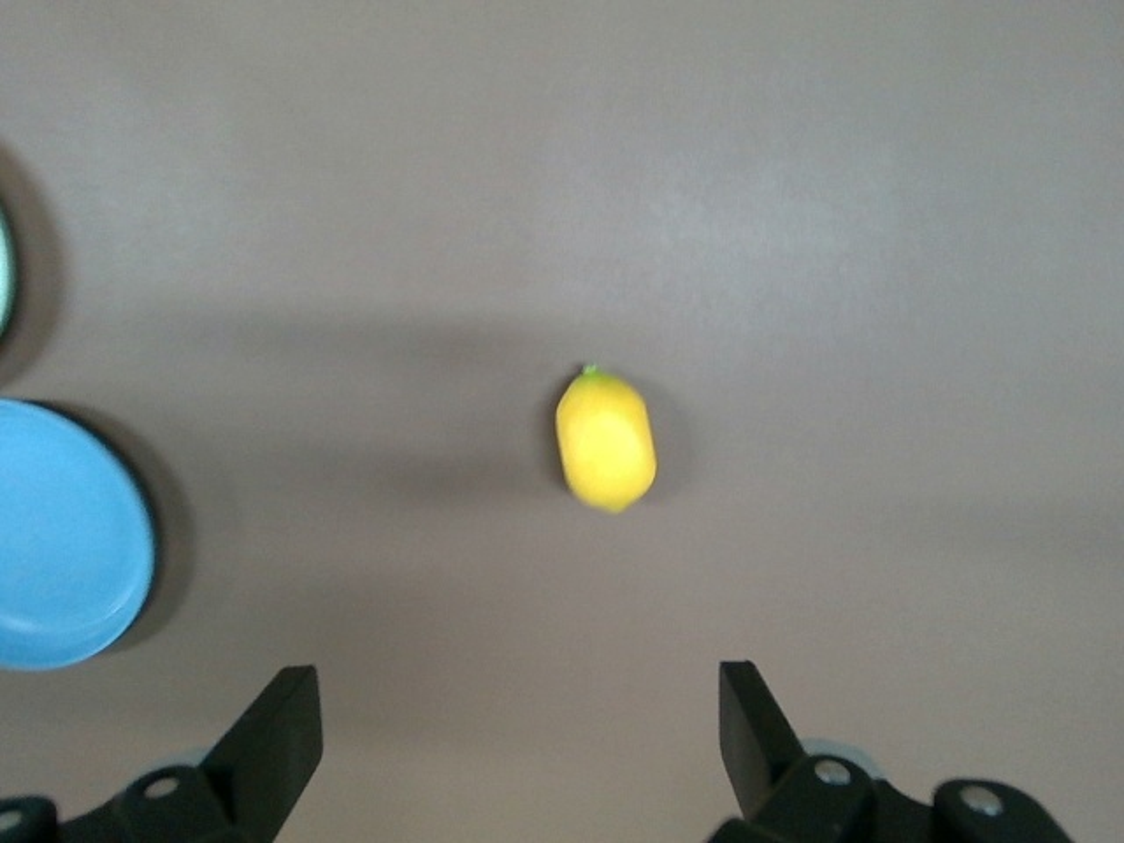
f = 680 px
(1) Which way along the image's horizontal axis does the blue plate near (76, 522) need to go to meet the lemon? Pick left or right.
[A] right
[B] left
Solution: A
(2) Is the lemon less than 0.026 metres in width?
[A] No
[B] Yes
Solution: A
